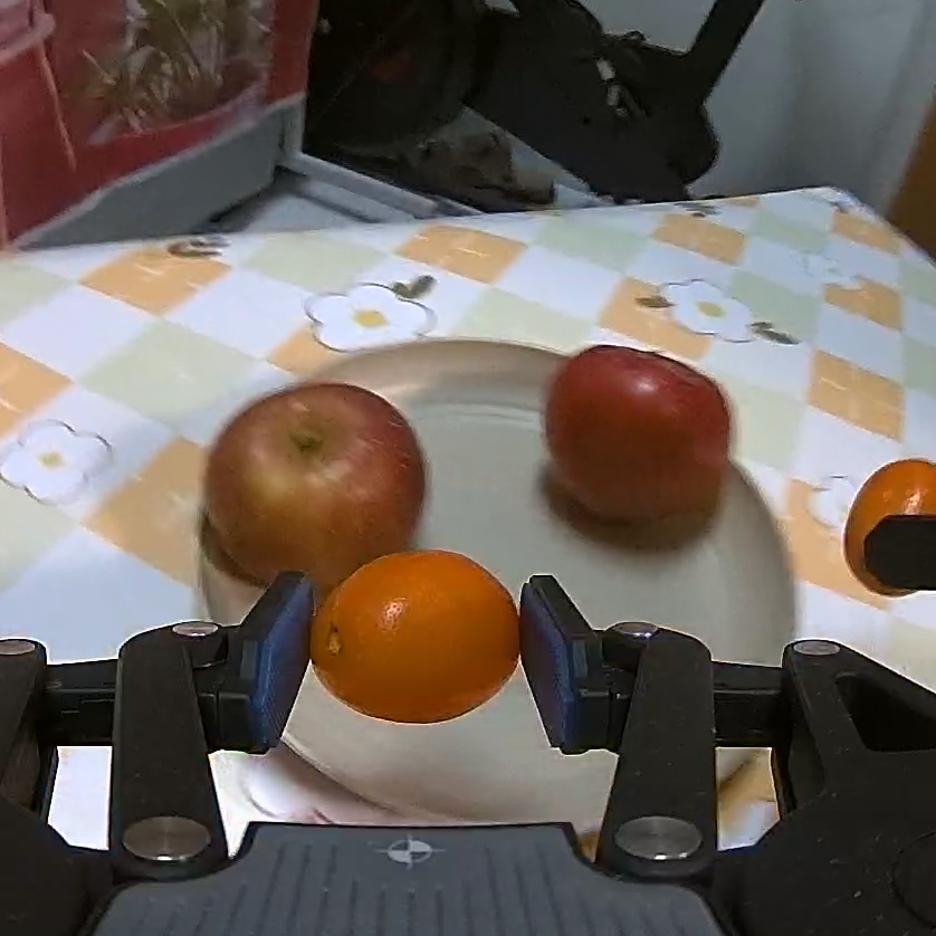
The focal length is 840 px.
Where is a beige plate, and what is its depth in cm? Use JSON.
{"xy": [722, 585], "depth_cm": 27.2}
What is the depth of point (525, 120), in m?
1.269
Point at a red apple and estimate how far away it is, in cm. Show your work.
Location: (318, 475)
Endpoints: (218, 537), (412, 429)
Size in pixels = sqrt((412 - 218)^2 + (537 - 429)^2) = 222 px
Real size ≈ 6.4 cm
Distance = focal length * real size / size in pixels = 840 * 6.4 / 222 = 24.2 cm
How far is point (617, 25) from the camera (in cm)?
132.0
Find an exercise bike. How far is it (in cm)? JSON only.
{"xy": [412, 46], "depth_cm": 124.4}
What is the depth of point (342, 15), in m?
1.256
